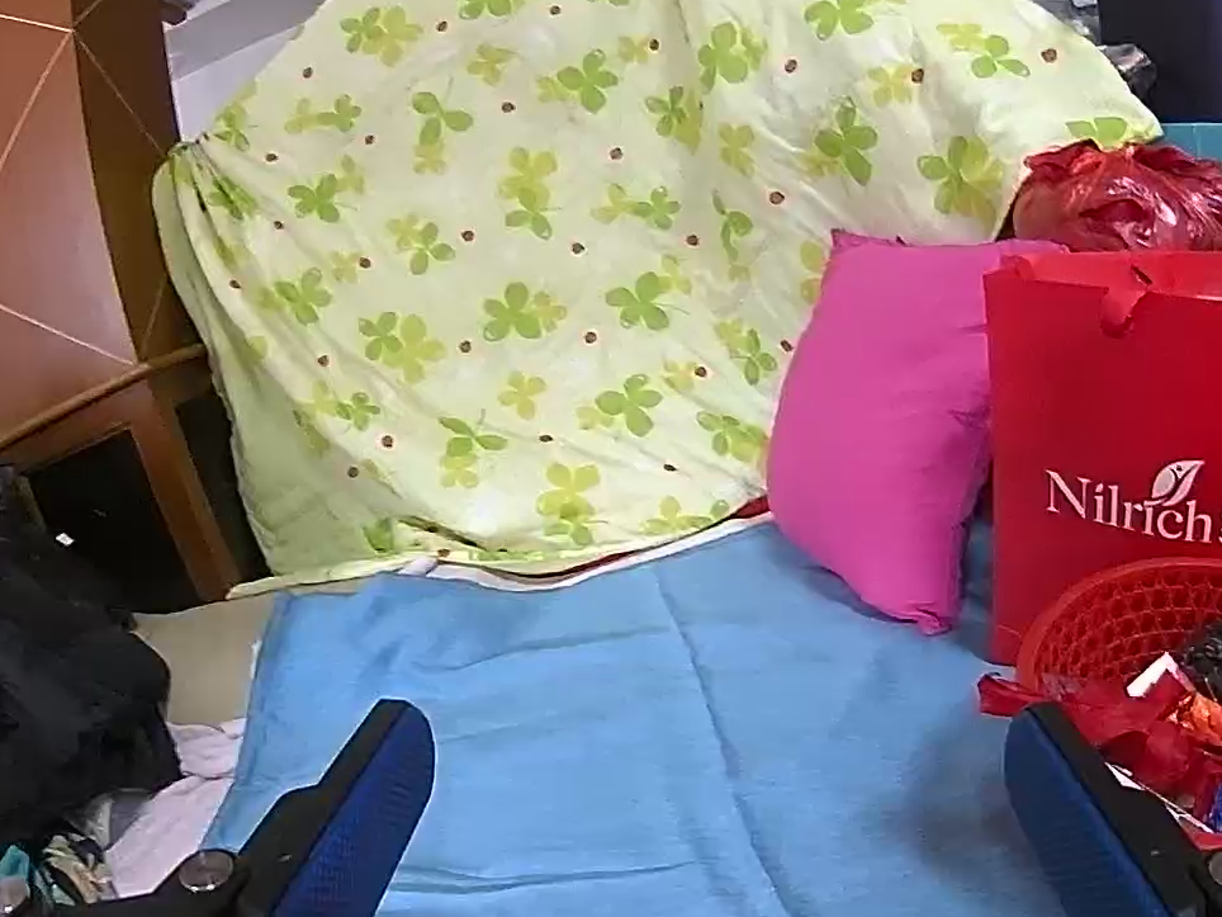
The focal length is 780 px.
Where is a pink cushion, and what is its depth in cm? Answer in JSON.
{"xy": [880, 435], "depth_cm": 70.3}
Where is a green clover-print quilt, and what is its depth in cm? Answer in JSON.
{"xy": [500, 246], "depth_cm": 112.8}
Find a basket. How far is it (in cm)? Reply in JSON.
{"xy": [1127, 613], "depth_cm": 46.1}
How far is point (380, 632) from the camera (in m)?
0.830
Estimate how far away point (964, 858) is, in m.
0.440
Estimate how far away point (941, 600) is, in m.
0.694
